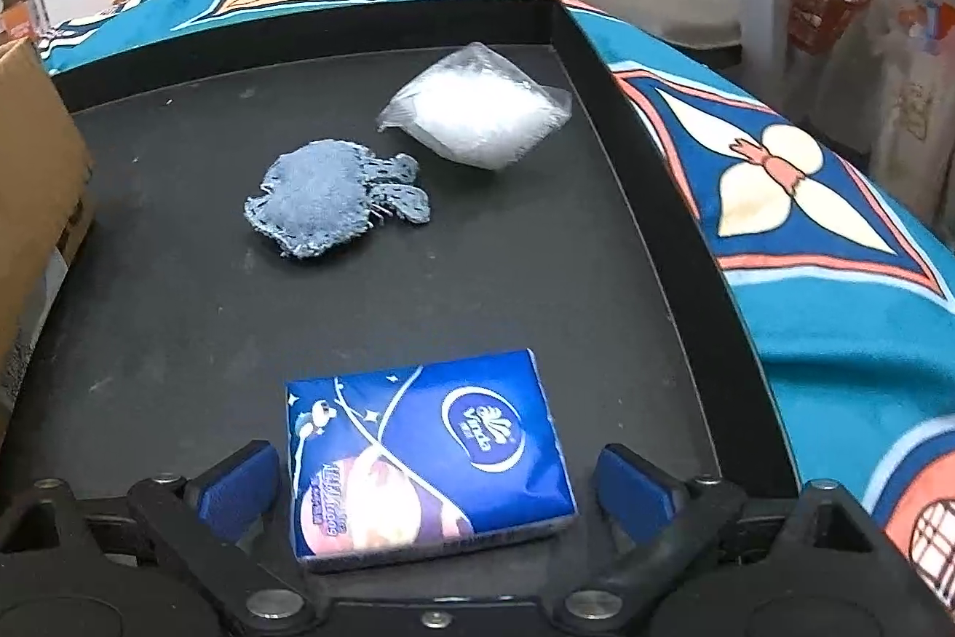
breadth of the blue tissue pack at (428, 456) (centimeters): 6
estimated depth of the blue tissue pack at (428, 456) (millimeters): 117
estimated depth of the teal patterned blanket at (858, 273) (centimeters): 20
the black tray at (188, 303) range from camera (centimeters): 19
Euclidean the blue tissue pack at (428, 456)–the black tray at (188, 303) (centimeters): 12
